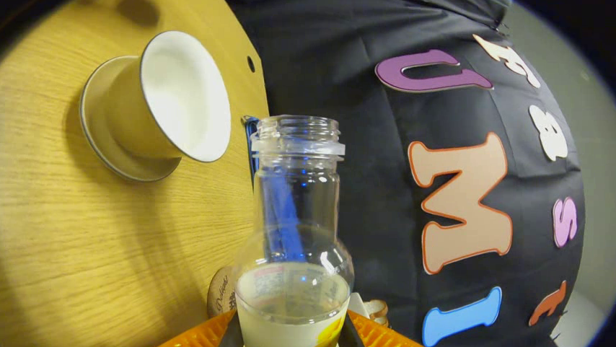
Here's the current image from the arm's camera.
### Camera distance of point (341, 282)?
0.093 meters

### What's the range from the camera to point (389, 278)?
0.482 meters

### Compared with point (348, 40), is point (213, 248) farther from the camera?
no

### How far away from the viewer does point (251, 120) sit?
0.414 meters

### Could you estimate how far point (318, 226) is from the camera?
0.097 meters

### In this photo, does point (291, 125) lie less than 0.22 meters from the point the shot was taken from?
yes

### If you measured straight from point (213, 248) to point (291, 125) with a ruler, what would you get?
0.183 meters

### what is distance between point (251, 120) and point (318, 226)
0.364 meters

